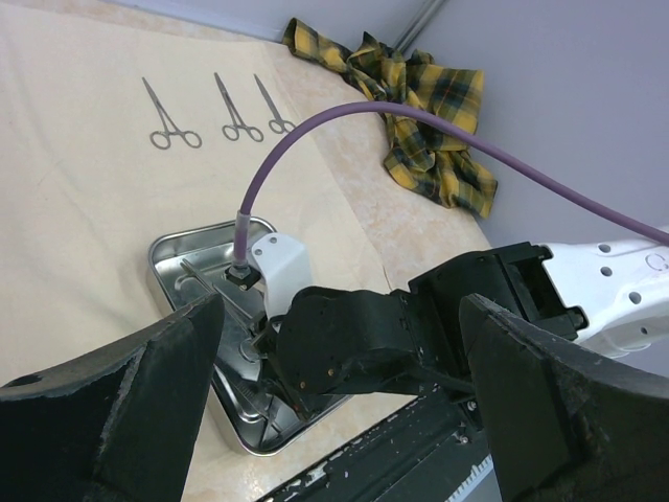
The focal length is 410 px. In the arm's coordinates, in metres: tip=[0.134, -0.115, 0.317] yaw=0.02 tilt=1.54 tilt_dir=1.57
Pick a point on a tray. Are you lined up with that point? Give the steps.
Tray: at (256, 423)
Going straight down, the gripper lands at: (161, 455)
Gap right in the image ≈ 0.084 m
Gap up in the image ≈ 0.040 m
Image right, in the arm's axes = (cos(yaw), sin(yaw)) = (cos(0.02), sin(0.02)) = (1.000, 0.020)
Image up, in the arm's axes = (-sin(yaw), cos(yaw)) = (-0.020, 1.000)
Move = gap right × image right + gap up × image up = 0.084 × (1.000, 0.020) + 0.040 × (-0.020, 1.000) = (0.083, 0.042) m
Goal = tip + move = (0.134, -0.115) + (0.083, 0.042) = (0.217, -0.073) m
Length of the move = √(0.083² + 0.042²) = 0.093 m
Lined up (within 0.02 m)? 0.093 ≥ 0.02, so no
